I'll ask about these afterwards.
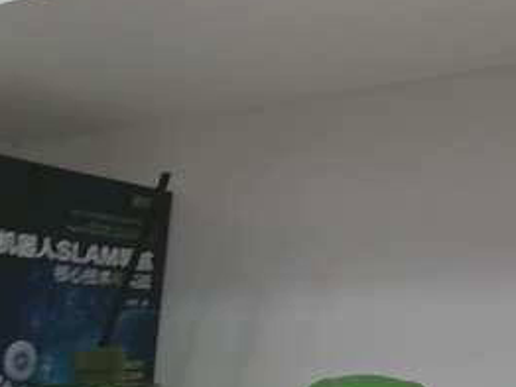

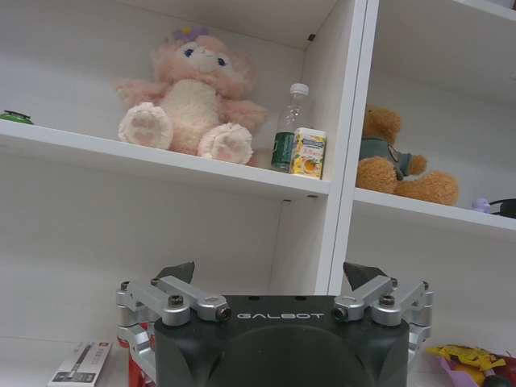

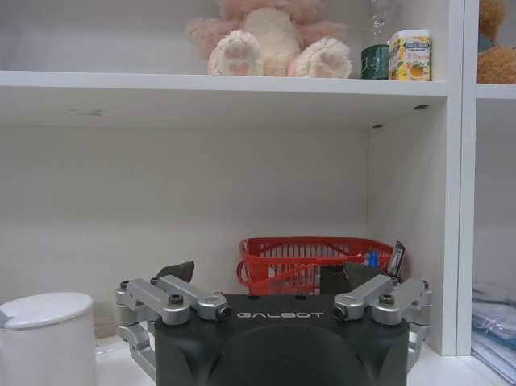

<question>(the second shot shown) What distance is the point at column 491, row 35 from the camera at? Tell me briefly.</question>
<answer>Its depth is about 56.3 centimetres.</answer>
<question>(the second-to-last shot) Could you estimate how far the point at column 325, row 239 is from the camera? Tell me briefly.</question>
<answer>I'd estimate 43.4 centimetres.</answer>
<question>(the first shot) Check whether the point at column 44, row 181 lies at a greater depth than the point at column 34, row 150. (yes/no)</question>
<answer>no</answer>
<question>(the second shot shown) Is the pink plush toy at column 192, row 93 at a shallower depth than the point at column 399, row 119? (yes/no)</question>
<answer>yes</answer>
